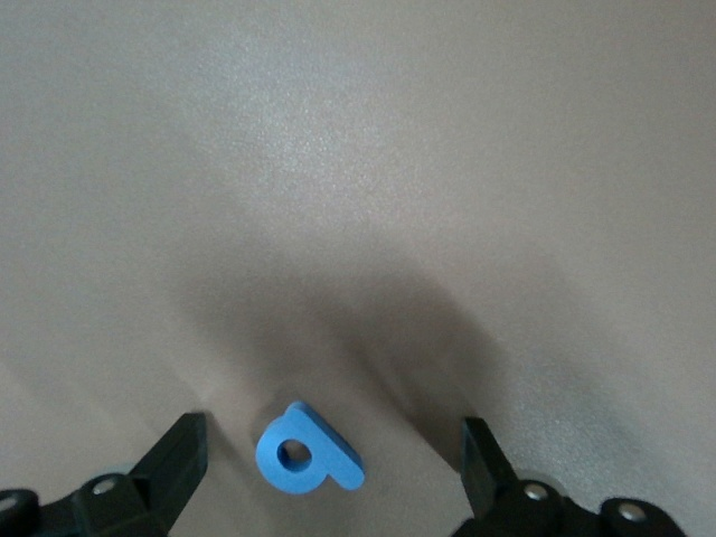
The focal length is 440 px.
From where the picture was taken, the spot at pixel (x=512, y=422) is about 14.3 cm away.
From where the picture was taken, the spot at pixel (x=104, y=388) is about 14.8 cm away.
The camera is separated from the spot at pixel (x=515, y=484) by 11.0 cm.
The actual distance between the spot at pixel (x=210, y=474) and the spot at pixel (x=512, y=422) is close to 10.4 cm.
